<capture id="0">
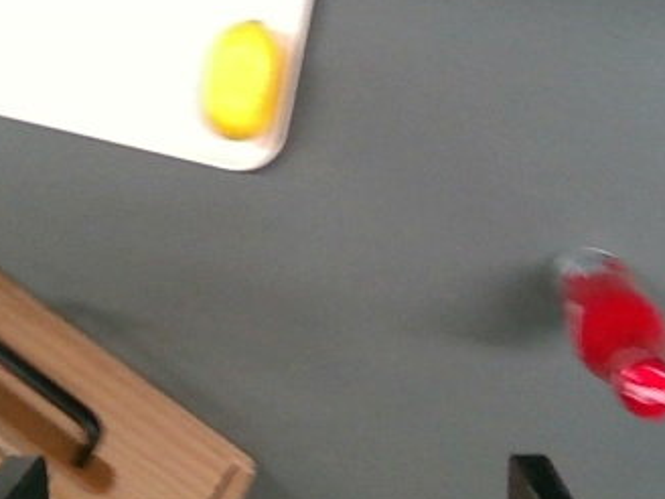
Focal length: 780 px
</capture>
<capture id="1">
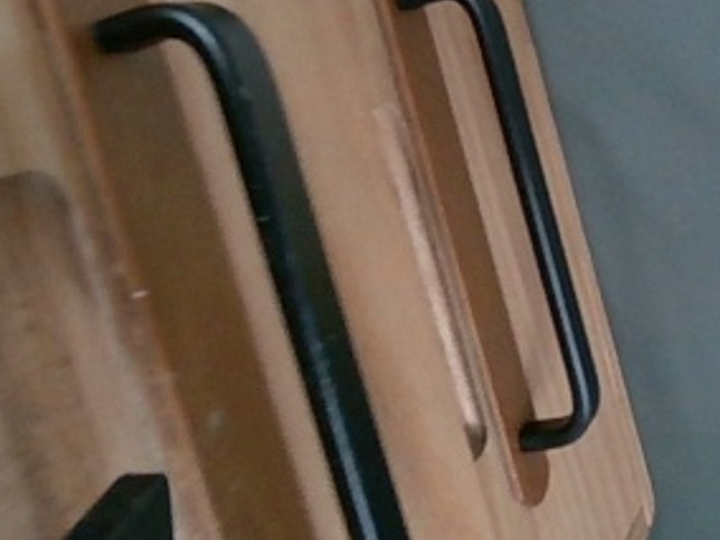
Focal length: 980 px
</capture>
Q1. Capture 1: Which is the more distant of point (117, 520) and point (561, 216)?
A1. Point (561, 216).

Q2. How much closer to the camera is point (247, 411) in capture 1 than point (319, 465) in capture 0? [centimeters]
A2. 39.8cm.

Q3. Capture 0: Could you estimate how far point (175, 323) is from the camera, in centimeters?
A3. About 61.1cm.

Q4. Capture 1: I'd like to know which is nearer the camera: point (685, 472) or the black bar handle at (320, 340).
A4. The black bar handle at (320, 340).

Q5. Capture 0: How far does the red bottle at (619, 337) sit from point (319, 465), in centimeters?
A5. About 28.8cm.

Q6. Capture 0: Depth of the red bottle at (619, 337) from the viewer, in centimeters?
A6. About 41.8cm.

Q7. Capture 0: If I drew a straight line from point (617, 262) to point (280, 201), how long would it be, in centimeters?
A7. About 24.1cm.

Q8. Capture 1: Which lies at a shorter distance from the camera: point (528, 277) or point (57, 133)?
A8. Point (57, 133).

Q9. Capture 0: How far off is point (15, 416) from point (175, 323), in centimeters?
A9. About 14.7cm.

